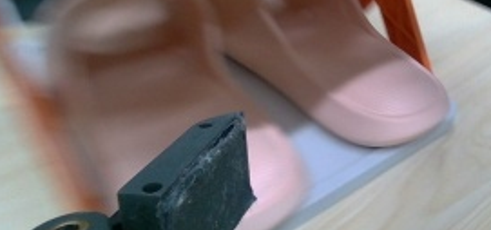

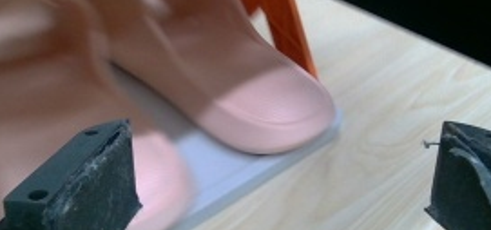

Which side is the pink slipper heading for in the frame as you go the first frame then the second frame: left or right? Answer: Left
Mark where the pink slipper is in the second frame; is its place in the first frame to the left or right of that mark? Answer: Right
